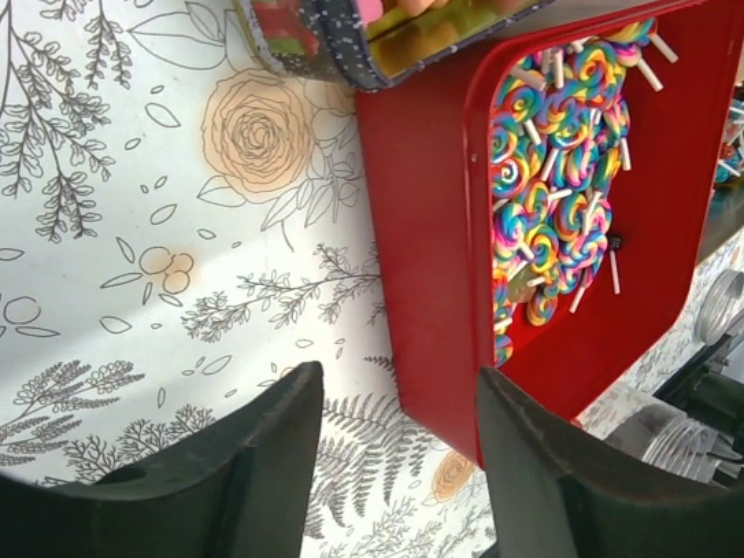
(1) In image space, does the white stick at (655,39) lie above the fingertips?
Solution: yes
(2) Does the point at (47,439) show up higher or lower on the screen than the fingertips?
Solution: lower
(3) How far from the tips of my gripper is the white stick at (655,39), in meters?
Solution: 0.231m
